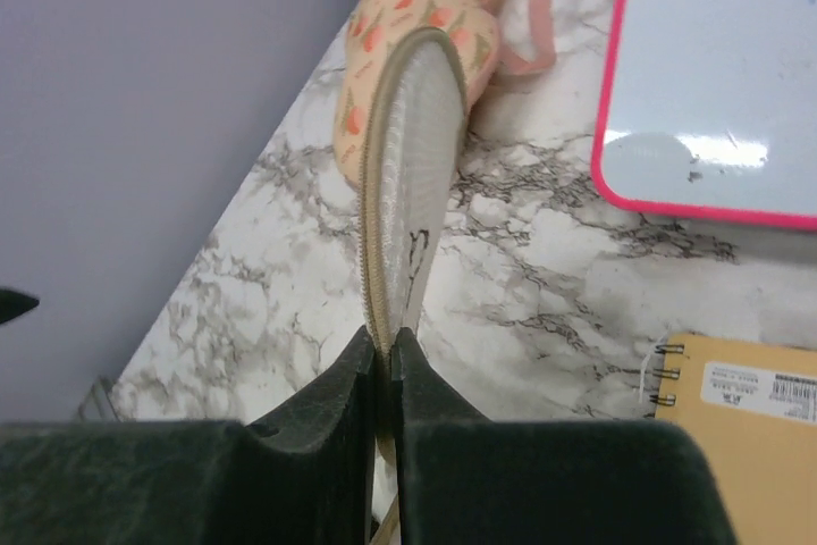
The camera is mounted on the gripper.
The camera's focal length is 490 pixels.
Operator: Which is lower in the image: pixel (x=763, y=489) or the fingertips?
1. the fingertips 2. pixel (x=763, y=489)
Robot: 2. pixel (x=763, y=489)
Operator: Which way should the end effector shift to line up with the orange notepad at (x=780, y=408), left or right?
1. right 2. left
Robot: 1. right
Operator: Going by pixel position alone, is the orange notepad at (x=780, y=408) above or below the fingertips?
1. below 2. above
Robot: 1. below
